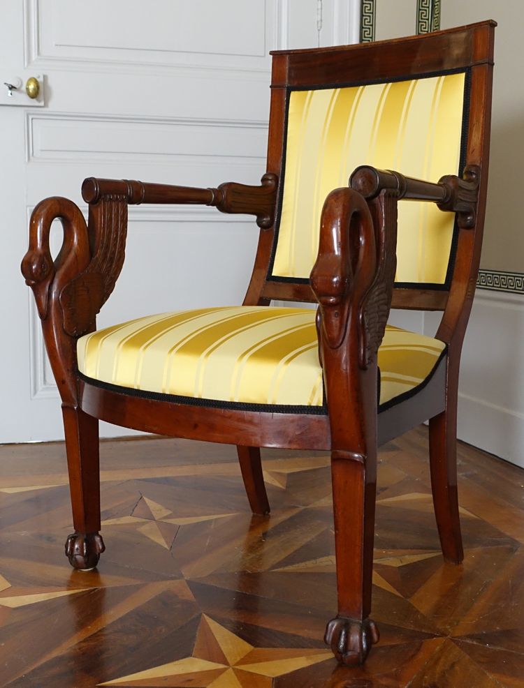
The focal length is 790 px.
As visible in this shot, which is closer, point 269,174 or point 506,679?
point 506,679

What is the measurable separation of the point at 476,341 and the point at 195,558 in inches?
48.6

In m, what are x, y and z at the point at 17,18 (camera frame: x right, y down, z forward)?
(-0.69, -0.92, 2.22)

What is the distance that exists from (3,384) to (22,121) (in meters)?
0.77

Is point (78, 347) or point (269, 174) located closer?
point (78, 347)

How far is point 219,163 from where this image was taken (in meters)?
2.42

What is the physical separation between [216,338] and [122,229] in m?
0.36

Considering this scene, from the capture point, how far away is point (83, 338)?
1357 mm

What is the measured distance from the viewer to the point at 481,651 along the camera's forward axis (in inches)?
48.3

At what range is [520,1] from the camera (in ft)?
7.18

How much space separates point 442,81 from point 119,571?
1.12 m

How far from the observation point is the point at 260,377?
1.12 meters

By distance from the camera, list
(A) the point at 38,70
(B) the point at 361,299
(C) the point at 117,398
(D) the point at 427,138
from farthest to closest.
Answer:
(A) the point at 38,70 → (D) the point at 427,138 → (C) the point at 117,398 → (B) the point at 361,299

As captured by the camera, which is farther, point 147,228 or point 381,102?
point 147,228

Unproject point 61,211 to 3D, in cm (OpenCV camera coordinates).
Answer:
(-34, -23, 136)

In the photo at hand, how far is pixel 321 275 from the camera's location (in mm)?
1012

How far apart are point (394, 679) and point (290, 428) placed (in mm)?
400

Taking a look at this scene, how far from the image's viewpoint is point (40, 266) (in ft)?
4.30

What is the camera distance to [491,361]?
7.70ft

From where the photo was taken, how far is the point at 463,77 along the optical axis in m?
1.48

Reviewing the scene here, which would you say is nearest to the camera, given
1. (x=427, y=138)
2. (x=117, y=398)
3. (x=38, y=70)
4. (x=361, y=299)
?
(x=361, y=299)

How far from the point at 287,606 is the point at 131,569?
1.06 feet

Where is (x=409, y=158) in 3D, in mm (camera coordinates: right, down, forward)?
(286, -361, 1531)
